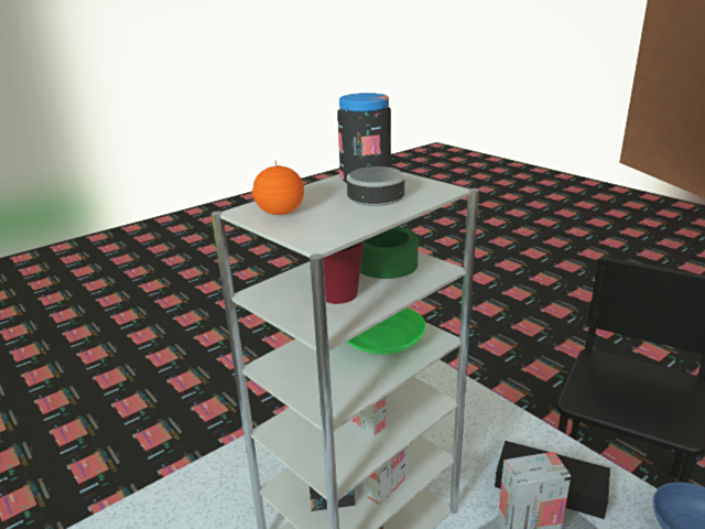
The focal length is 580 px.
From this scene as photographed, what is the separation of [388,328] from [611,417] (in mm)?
1252

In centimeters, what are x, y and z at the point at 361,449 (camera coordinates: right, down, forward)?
(1.5, 30.3, 96.1)

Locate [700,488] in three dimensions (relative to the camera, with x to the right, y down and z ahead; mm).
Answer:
(680, 438, 1149)

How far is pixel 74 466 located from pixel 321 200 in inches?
83.85

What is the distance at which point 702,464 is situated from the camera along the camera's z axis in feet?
7.649

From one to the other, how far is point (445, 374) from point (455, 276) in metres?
0.720

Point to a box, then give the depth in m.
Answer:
(389, 476), 1.019 m

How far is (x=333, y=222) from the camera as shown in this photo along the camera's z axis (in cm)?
78.4

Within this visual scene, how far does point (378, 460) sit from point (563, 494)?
0.370m

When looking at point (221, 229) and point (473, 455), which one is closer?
point (221, 229)

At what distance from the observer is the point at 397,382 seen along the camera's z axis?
0.899 metres

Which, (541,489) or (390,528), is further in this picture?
(390,528)

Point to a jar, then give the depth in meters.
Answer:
(364, 132), 0.870 meters

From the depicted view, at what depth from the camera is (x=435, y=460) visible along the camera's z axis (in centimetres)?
111.4

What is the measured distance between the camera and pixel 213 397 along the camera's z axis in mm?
2802

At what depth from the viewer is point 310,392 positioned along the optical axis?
34.80 inches

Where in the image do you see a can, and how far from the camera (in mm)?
(376, 185), 816 mm

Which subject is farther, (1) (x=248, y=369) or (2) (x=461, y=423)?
(2) (x=461, y=423)

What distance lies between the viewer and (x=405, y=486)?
1059 mm

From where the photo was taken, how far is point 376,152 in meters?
0.887
